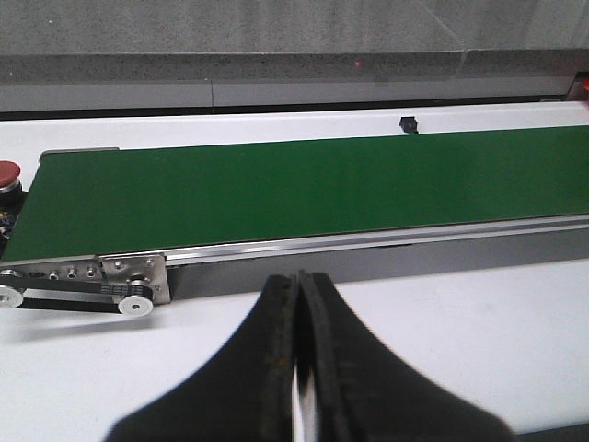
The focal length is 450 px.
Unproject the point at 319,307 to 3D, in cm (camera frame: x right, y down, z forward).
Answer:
(0.5, 2.4, 10.1)

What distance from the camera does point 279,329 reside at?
0.090 m

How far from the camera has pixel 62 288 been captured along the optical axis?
358mm

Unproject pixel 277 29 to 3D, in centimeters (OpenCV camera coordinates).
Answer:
(-2.7, -25.9, 68.4)

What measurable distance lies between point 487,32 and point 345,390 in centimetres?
77.3

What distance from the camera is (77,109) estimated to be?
647 millimetres

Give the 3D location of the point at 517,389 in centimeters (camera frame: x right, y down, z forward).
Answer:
(18.4, 15.7, 37.7)

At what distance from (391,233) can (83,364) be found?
0.286 m

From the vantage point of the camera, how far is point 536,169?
49.1cm

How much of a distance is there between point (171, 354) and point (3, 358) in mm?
136

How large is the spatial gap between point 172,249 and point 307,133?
0.323 metres

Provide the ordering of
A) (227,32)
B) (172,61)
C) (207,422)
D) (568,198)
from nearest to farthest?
(207,422)
(568,198)
(172,61)
(227,32)

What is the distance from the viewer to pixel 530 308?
43.9 cm

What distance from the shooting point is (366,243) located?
41.7 centimetres

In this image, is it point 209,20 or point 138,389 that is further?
point 209,20

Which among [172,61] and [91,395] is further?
[172,61]

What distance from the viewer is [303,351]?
108mm

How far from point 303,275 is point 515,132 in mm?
510

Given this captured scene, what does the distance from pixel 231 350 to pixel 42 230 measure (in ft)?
1.221

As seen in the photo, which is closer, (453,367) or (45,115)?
(453,367)

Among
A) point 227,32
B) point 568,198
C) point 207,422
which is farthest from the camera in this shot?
point 227,32

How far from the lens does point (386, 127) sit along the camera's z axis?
67.3 centimetres

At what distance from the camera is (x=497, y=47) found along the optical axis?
2.215 feet
